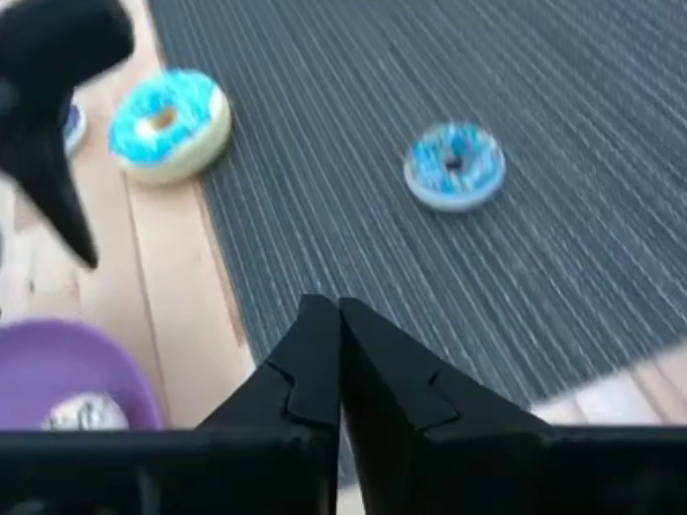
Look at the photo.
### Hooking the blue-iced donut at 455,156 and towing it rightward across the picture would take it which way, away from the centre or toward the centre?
away from the centre

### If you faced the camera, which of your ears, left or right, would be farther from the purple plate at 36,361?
left

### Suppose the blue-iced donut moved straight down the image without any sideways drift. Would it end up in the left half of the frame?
no

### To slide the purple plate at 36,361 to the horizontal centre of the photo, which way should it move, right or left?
right

